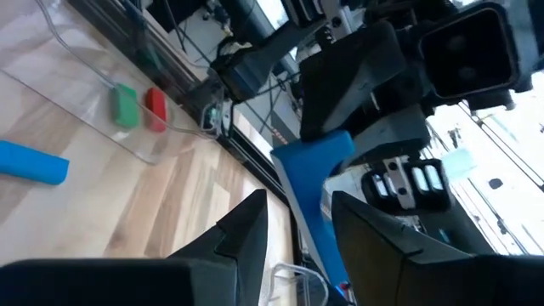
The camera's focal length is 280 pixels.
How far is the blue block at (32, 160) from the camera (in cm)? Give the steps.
Real span ≈ 2.7 cm
Endpoints: (28, 178), (35, 150)
Span in pixels = √((35 − 28)² + (178 − 150)²) = 29 px
Distance = focal length × real span ÷ span in pixels = 280 × 2.7 ÷ 29 = 26.1 cm
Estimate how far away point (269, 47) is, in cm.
48.3
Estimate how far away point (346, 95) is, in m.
0.131
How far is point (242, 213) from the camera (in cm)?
8.3
